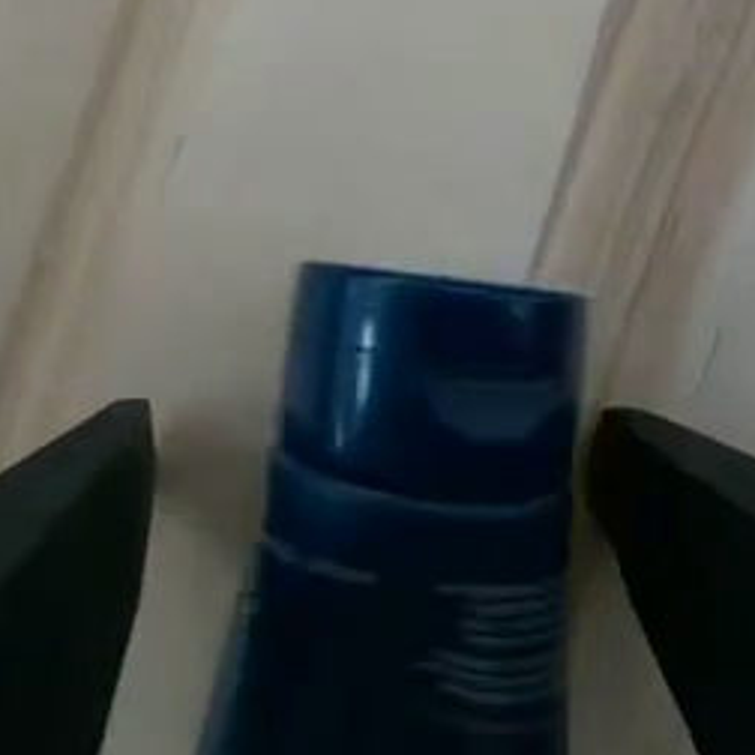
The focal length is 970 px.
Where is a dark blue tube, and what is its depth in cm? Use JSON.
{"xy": [420, 513], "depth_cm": 8.8}
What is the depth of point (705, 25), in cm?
10.2
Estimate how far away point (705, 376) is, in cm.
9.9
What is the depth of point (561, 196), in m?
0.102
